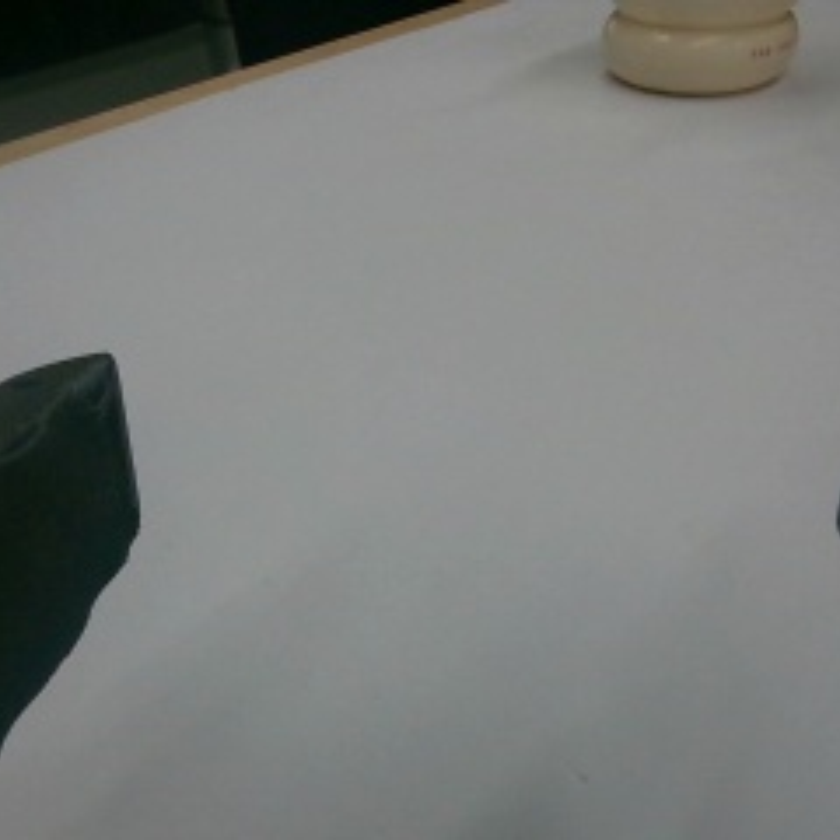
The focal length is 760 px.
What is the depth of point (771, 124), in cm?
37.4
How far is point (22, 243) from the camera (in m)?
0.320
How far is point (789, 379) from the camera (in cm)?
22.0
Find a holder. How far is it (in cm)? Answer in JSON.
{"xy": [705, 47], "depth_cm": 38.3}
